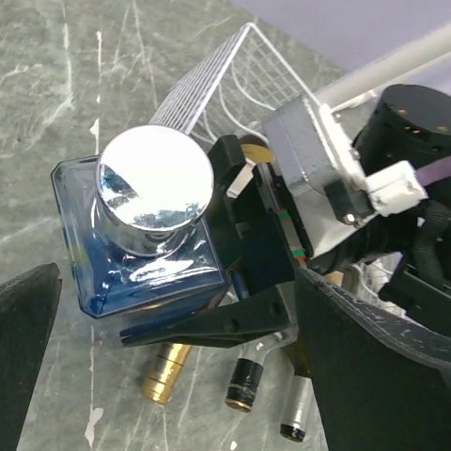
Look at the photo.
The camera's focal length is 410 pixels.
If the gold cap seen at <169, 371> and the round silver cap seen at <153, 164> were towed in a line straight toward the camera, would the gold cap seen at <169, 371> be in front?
No.

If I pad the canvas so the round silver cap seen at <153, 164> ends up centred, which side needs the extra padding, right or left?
Left.

